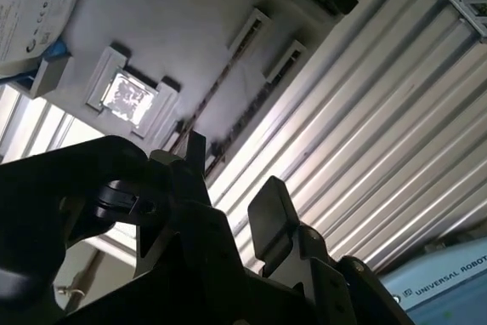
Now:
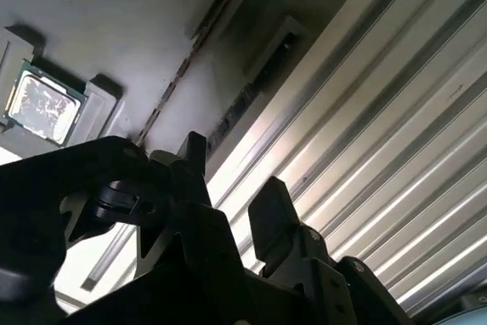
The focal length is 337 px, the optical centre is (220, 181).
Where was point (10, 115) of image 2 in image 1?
[104, 104]
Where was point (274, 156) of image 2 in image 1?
[284, 135]
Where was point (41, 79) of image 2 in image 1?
[128, 79]
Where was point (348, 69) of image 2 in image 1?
[335, 73]
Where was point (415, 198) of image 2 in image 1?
[386, 167]
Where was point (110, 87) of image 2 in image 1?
[174, 85]
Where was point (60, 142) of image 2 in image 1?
[137, 123]
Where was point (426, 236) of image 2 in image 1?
[395, 197]
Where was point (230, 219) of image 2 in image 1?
[251, 183]
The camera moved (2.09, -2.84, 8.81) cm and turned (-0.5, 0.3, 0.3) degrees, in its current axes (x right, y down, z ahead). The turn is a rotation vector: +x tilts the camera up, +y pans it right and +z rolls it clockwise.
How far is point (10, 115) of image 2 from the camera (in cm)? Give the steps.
Match in image 1: (104, 104)
Lens distortion: small
Without the rotation = (104, 104) rotated by (0.5, -0.3, -0.3) degrees = (101, 101)
Shift in x = 101 - 10 = 91 px
Pixels from centre = 101 - 220 = -119 px
Depth = (focal length × move right - pixels from centre × move ahead) / shift = (337 × 2.09 - (-119) × 8.81) / 91 = (704.33 - (-1048.39)) / 91 = 1752.72 / 91 = 19.3 cm
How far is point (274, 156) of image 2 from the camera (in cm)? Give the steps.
Match in image 1: (284, 135)
Lens distortion: small
Without the rotation = (284, 135) rotated by (0.5, -0.3, -0.3) degrees = (282, 132)
Shift in y = 132 - 156 = -24 px
Pixels from centre = 132 - 181 = -49 px
Depth = (focal length × move down - pixels from centre × move ahead) / shift = (337 × (-2.84) - (-49) × 8.81) / (-24) = (-957.08 - (-431.69)) / (-24) = -525.39 / (-24) = 21.9 cm
